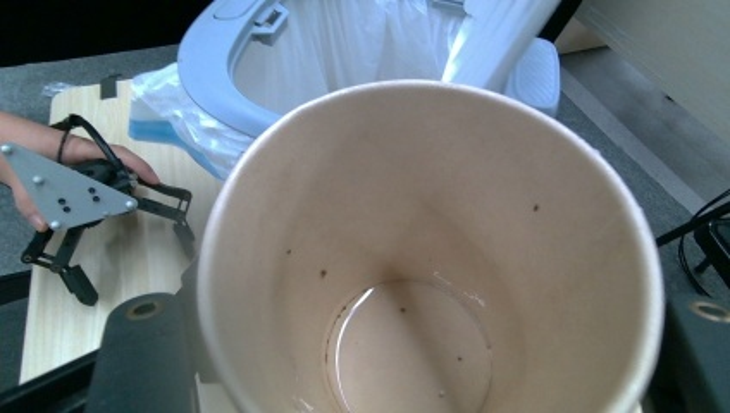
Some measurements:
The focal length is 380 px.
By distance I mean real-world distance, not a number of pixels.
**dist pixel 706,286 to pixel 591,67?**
About 1.19 metres

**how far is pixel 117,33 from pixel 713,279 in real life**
About 2.21 metres

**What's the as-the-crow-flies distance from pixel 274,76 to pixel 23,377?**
About 0.34 metres

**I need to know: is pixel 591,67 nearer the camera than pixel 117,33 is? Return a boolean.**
False

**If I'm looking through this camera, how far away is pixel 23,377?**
About 0.33 metres

